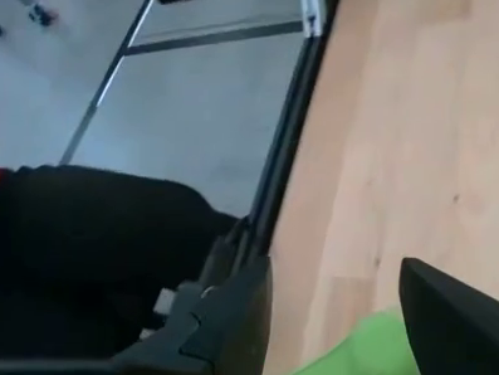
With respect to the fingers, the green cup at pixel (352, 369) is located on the right.
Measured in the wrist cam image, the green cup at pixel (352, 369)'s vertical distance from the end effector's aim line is 142 millimeters down.
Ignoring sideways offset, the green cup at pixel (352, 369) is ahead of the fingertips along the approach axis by 119 millimeters.
